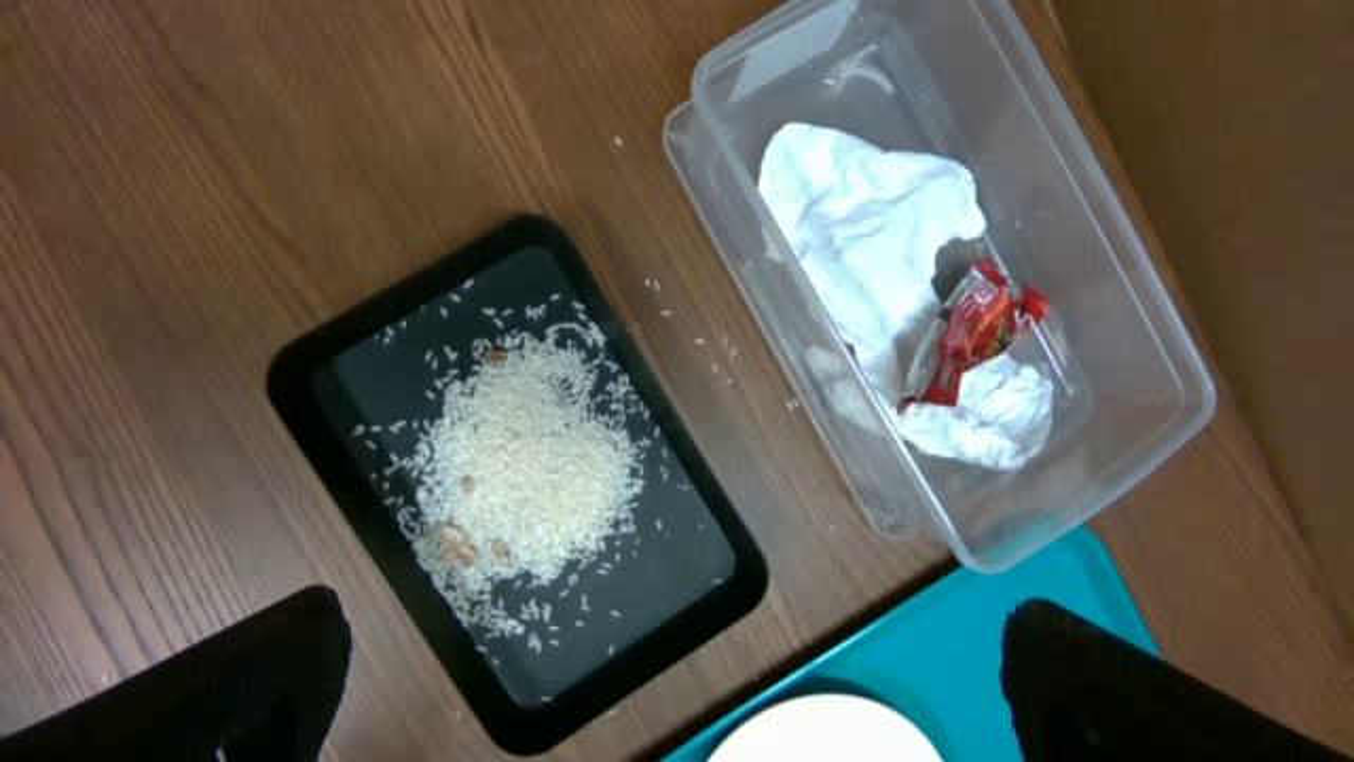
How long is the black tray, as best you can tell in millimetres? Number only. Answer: 289
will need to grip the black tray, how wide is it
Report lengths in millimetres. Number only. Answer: 201
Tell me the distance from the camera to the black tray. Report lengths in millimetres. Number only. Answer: 408
